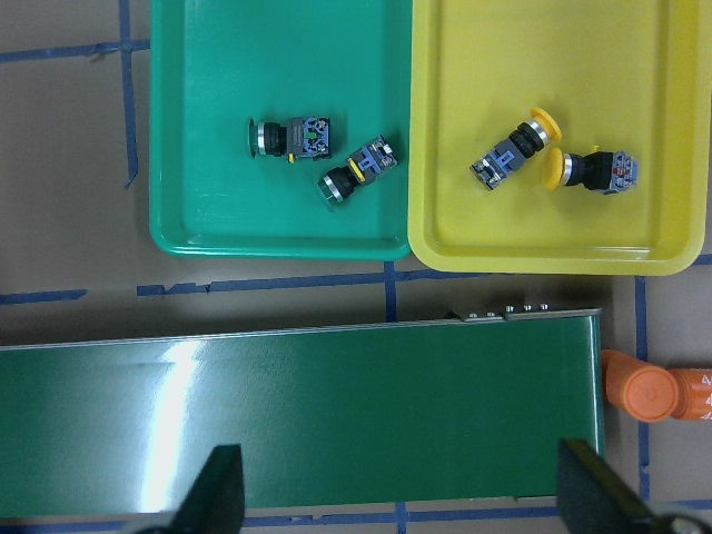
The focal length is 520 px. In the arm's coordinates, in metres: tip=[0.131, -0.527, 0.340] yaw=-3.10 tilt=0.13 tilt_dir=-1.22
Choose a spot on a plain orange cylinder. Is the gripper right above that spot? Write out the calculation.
Plain orange cylinder: at (693, 381)
Spot straight below the gripper: (387, 341)
Offset right in the image ≈ 0.277 m
Offset up in the image ≈ -0.046 m
Image right, in the arm's axes = (cos(yaw), sin(yaw)) = (cos(-3.10), sin(-3.10)) = (-0.999, -0.042)
Image up, in the arm's axes = (-sin(yaw), cos(yaw)) = (0.042, -0.999)
Move = offset right × image right + offset up × image up = 0.277 × (-0.999, -0.042) + (-0.046) × (0.042, -0.999) = (-0.279, 0.034) m
New position = tip + move = (0.131, -0.527) + (-0.279, 0.034) = (-0.148, -0.493) m
Distance to move = √((-0.279)² + 0.034²) = 0.281 m
Lined up (within 0.02 m)? 0.281 ≥ 0.02, so no
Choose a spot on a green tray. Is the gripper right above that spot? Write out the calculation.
Green tray: at (234, 61)
Spot straight below the gripper: (387, 341)
Offset right in the image ≈ -0.141 m
Offset up in the image ≈ 0.263 m
Image right, in the arm's axes = (cos(yaw), sin(yaw)) = (cos(-3.10), sin(-3.10)) = (-0.999, -0.042)
Image up, in the arm's axes = (-sin(yaw), cos(yaw)) = (0.042, -0.999)
Move = offset right × image right + offset up × image up = -0.141 × (-0.999, -0.042) + 0.263 × (0.042, -0.999) = (0.152, -0.257) m
New position = tip + move = (0.131, -0.527) + (0.152, -0.257) = (0.283, -0.784) m
Distance to move = √(0.152² + (-0.257)²) = 0.299 m
Lined up (within 0.02 m)? 0.299 ≥ 0.02, so no
